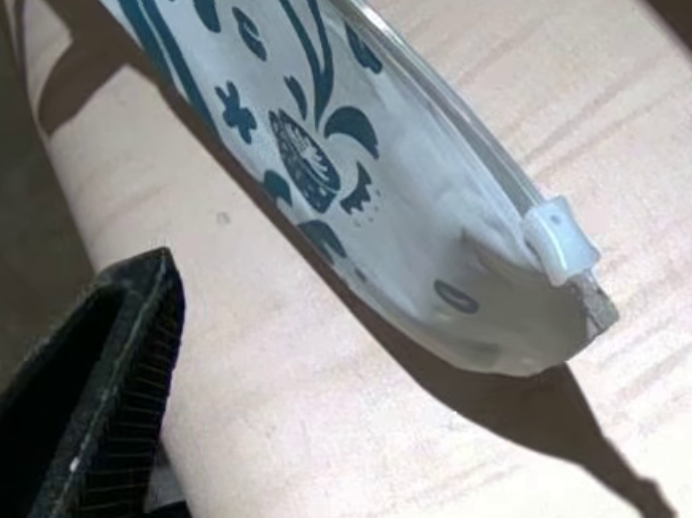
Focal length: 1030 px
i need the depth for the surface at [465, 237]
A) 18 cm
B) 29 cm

A

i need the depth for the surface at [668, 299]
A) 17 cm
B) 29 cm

B

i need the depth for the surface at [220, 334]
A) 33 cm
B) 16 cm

A

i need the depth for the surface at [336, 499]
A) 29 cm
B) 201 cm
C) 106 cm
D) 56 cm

A

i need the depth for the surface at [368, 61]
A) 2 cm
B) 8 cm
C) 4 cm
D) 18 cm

D

